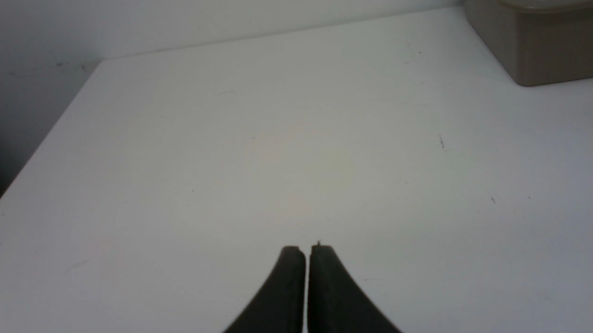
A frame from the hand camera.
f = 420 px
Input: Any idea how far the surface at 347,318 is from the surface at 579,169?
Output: That's roughly 31.0 centimeters.
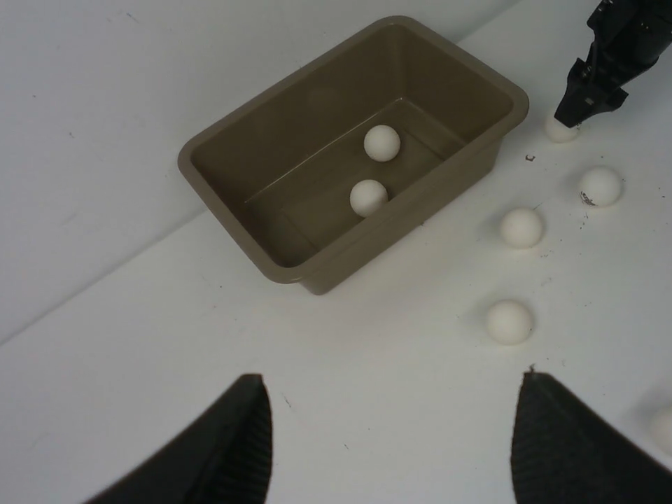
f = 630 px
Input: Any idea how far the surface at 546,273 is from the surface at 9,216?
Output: That's roughly 50.1 centimeters.
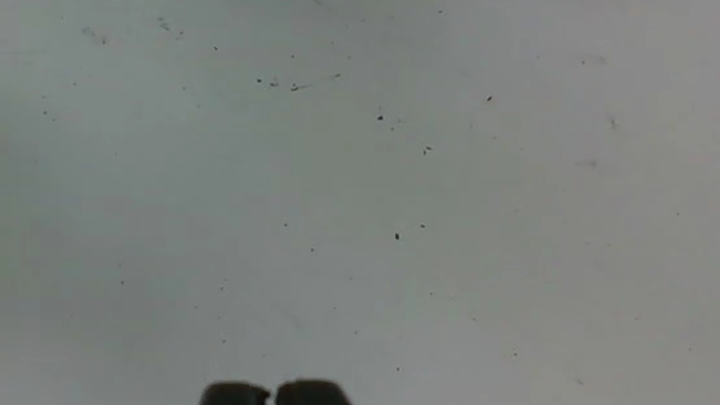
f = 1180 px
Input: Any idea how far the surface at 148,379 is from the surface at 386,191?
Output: That's roughly 12.0 centimeters.
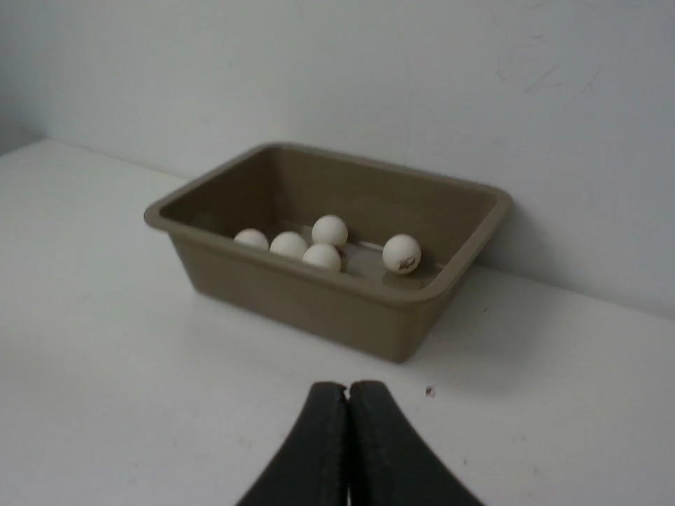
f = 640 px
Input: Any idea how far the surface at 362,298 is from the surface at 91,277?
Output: That's roughly 33.3 centimeters.
